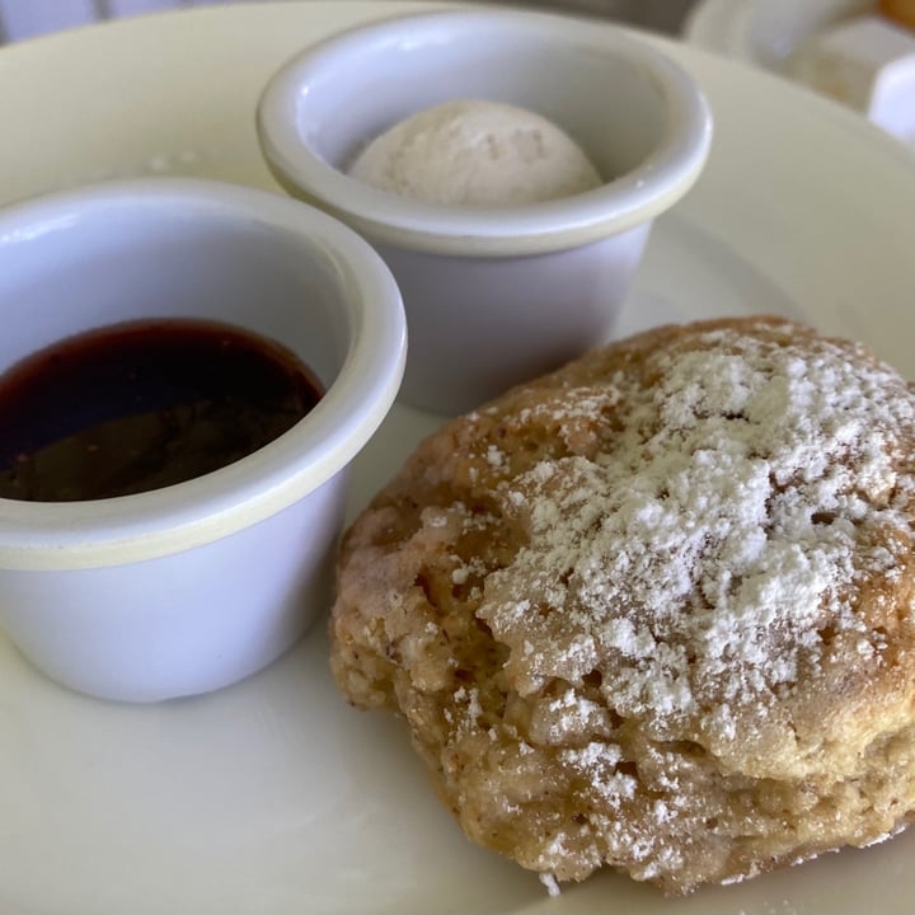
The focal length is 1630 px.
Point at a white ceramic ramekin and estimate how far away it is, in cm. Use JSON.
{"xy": [510, 253], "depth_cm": 23.7}
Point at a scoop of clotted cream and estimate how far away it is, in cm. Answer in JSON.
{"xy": [477, 156], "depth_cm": 25.4}
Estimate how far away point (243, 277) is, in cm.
23.9
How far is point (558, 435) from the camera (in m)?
0.219
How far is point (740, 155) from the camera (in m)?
0.301
